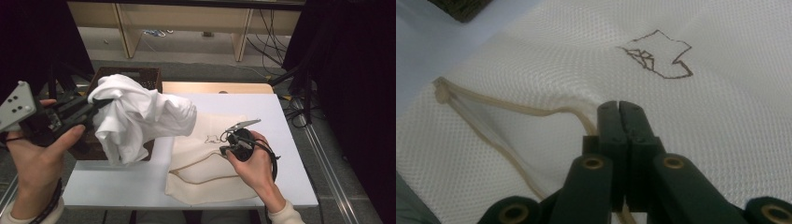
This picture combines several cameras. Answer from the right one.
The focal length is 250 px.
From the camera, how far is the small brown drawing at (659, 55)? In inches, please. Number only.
9.7

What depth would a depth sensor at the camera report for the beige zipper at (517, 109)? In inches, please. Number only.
8.7

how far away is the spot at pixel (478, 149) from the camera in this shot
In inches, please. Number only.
9.0

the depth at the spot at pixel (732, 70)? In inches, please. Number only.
9.4

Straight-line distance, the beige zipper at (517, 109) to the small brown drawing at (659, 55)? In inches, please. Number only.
5.7

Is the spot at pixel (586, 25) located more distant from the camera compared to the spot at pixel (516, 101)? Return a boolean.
True

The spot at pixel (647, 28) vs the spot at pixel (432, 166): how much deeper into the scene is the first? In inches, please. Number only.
1.8

